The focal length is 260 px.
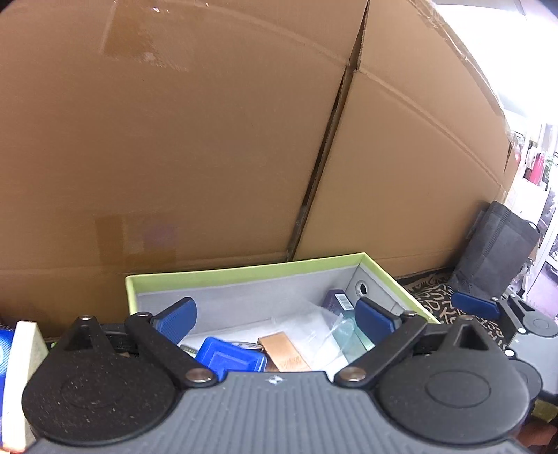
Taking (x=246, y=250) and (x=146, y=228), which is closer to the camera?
(x=146, y=228)

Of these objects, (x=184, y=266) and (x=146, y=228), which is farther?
(x=184, y=266)

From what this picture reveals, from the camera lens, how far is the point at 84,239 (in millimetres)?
176

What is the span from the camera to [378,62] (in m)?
0.210

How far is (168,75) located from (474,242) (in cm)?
63.5

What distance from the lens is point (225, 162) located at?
0.208 m

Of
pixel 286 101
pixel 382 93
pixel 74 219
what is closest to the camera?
pixel 74 219

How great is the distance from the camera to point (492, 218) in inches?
16.62

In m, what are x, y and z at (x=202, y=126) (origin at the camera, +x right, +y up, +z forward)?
(-0.055, 0.084, 0.182)

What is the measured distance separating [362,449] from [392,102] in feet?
1.012

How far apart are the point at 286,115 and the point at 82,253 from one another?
0.215 metres

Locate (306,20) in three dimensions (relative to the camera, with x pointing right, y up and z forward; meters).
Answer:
(0.028, 0.184, 0.163)

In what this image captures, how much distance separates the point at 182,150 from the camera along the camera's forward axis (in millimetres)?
185

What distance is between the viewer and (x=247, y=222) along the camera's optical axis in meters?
0.250

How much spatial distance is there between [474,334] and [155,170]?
0.220 m

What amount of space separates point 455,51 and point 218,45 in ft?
1.127

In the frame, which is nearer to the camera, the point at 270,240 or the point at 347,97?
the point at 347,97

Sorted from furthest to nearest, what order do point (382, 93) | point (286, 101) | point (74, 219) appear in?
point (382, 93) → point (286, 101) → point (74, 219)

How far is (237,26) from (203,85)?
0.182ft

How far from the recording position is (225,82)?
17.0 centimetres

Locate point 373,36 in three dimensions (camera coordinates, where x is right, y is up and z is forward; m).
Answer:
(0.103, 0.204, 0.191)

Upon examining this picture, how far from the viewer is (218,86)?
170mm

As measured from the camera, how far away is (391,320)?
0.098 metres
